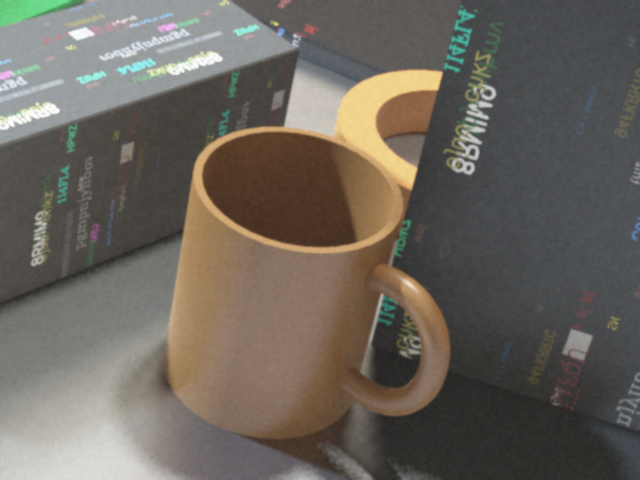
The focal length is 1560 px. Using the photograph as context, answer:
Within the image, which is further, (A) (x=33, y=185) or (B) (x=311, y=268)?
(A) (x=33, y=185)

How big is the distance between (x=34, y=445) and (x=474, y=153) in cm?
18.8

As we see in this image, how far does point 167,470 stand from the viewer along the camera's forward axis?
0.55 m

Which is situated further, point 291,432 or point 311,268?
point 291,432

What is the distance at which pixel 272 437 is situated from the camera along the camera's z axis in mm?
572

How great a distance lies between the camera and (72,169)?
0.59 meters

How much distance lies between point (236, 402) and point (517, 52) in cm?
16.0

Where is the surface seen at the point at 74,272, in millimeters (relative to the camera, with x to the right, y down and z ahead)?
(-99, 13, 626)

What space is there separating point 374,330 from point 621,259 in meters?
0.10

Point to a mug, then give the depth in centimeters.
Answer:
[288, 304], 53.4 centimeters

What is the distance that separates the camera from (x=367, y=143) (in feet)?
2.29

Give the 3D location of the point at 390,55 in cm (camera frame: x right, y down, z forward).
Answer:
(3.6, -9.4, 79.2)

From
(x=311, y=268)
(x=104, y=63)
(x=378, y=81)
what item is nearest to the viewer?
(x=311, y=268)

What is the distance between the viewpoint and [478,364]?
614mm

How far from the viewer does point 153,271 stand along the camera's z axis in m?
0.64

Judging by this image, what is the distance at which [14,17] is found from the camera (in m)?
0.77

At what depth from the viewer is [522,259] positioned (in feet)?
1.91

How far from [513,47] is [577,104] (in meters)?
0.03
